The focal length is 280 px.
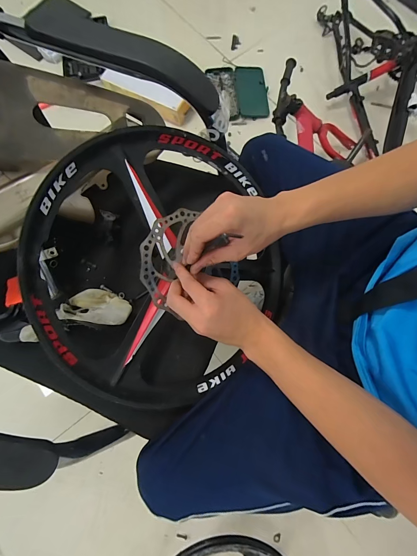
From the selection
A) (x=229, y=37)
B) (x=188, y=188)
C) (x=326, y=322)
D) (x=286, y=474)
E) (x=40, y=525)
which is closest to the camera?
(x=286, y=474)

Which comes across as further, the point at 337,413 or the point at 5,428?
the point at 5,428

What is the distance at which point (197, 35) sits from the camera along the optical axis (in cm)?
123.3

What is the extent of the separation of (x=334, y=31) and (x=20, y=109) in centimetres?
140.9

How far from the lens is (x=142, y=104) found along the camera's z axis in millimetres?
474

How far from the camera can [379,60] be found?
1002 mm

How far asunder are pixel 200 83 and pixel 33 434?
105.3 cm

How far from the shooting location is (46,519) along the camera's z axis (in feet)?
2.42

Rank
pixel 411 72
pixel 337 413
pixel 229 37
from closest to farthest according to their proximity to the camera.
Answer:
1. pixel 337 413
2. pixel 411 72
3. pixel 229 37

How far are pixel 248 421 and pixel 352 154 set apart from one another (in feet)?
3.18

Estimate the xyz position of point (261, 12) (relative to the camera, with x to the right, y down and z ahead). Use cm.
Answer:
(23.8, -118.8, 126.1)

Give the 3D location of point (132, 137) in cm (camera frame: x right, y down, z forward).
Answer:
(-10.7, -19.8, 39.7)

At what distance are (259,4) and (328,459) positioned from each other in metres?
1.73

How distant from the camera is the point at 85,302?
480mm

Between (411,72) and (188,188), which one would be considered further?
(411,72)

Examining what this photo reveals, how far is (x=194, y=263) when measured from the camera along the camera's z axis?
0.34 meters

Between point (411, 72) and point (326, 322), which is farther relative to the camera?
point (411, 72)

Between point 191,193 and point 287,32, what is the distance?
121.8cm

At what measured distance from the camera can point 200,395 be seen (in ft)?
1.44

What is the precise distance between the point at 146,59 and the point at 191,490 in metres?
0.56

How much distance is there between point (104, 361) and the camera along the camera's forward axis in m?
0.39

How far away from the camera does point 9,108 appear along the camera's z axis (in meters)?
0.38

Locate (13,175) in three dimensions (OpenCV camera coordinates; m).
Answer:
(-0.273, -0.143, 0.395)
